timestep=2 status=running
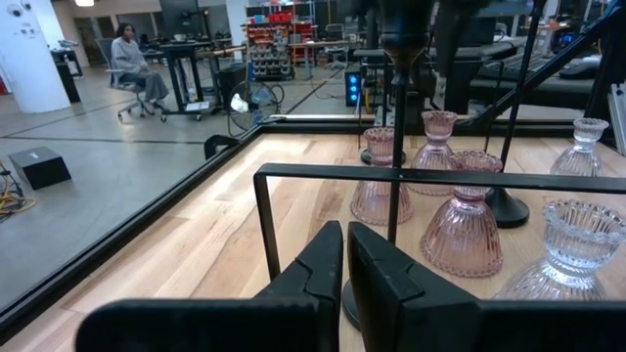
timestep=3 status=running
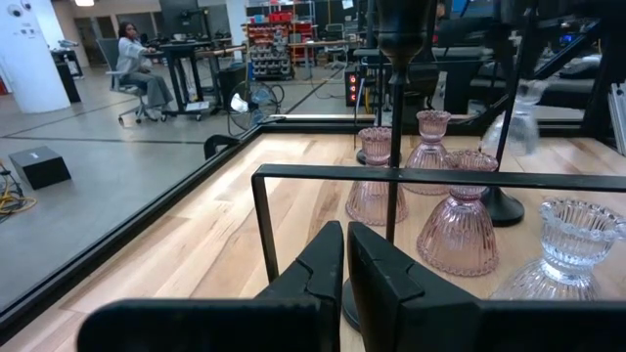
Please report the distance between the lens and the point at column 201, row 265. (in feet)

1.1 feet.

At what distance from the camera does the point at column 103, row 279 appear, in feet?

1.1 feet.

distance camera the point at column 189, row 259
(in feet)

1.1 feet.

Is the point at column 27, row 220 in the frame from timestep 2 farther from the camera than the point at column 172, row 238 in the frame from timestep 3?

Yes.

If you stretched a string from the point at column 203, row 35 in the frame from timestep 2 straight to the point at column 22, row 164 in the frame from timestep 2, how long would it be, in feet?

6.9 feet.

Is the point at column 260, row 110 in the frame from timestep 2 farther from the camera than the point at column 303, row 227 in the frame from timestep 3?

Yes.

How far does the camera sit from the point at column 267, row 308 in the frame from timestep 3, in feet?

0.1 feet.

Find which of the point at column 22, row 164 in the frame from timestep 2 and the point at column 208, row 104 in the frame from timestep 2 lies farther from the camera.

The point at column 208, row 104 in the frame from timestep 2.

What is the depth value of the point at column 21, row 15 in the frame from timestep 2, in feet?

11.2 feet.

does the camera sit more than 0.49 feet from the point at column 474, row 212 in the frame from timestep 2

Yes.

